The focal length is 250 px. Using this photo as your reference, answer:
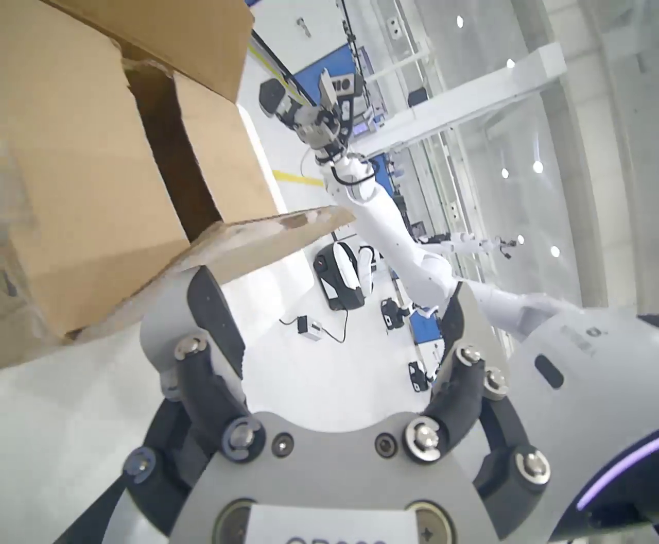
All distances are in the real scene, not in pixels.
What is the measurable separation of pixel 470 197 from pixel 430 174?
3.898 feet

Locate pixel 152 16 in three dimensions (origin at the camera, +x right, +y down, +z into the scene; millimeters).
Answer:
(-177, -247, 212)

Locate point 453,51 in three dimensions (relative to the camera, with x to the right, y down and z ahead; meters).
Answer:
(2.368, -4.454, 4.651)

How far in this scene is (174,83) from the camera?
26.5 cm

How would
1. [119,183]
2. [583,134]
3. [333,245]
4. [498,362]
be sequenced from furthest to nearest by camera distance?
1. [583,134]
2. [333,245]
3. [119,183]
4. [498,362]

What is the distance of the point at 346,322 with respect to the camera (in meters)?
2.86

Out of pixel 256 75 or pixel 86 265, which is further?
pixel 256 75

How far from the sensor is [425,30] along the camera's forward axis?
4.70 meters

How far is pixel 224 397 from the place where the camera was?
0.07 metres

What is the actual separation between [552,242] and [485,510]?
7335 mm

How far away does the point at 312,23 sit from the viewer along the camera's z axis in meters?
2.50

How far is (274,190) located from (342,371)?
2.05 metres

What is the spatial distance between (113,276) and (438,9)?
6.92 m

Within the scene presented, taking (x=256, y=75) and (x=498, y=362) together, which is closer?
(x=498, y=362)

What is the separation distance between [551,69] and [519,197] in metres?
2.52

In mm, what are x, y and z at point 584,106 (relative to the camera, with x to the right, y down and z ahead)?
(4062, -2706, 3564)

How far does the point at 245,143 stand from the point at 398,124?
5.75 meters

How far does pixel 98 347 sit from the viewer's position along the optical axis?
0.833 ft

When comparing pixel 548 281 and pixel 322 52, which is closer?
pixel 322 52

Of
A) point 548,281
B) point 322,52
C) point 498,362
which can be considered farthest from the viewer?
point 548,281

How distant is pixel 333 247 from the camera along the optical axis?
7.796ft

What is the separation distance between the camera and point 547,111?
4286 mm

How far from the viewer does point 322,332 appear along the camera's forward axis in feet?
7.40
